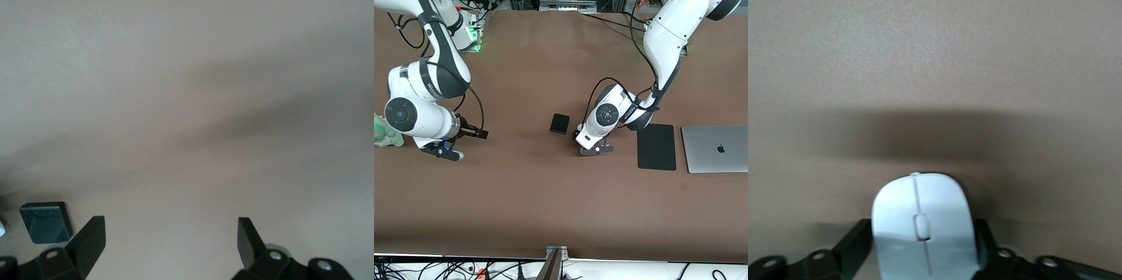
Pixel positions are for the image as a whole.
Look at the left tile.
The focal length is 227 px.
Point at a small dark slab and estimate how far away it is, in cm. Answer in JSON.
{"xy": [46, 222], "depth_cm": 40.5}
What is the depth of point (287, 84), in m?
0.334
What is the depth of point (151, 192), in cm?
40.2
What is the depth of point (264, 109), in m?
0.348
